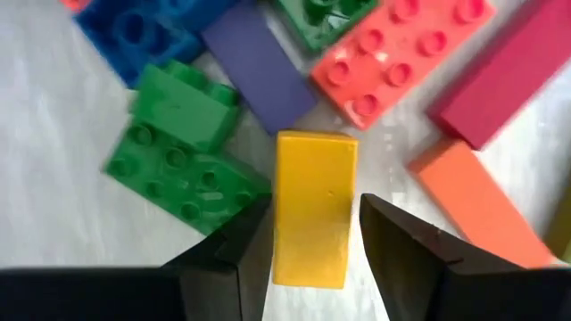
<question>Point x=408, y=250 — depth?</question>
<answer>7.2cm</answer>
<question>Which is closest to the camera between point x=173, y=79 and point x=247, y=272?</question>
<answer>point x=247, y=272</answer>
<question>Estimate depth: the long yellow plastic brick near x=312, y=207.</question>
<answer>10.9cm</answer>
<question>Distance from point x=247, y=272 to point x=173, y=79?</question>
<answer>7.1cm</answer>
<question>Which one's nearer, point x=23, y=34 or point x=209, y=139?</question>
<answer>point x=209, y=139</answer>
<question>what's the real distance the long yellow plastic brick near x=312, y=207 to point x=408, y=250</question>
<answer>4.2cm</answer>
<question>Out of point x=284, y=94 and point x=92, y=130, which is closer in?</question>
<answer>point x=284, y=94</answer>
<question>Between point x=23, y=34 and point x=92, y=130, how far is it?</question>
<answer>5.0cm</answer>
